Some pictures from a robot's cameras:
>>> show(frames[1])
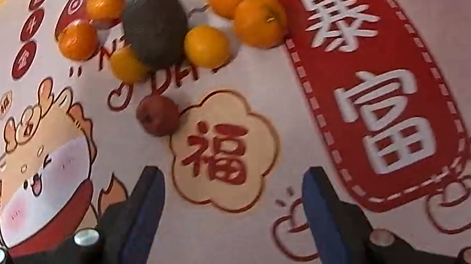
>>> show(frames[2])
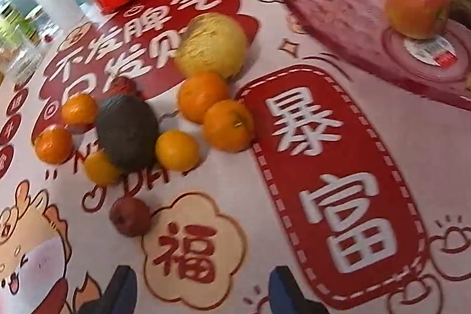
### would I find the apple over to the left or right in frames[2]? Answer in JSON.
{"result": "left"}

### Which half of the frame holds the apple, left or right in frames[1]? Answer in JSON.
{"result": "left"}

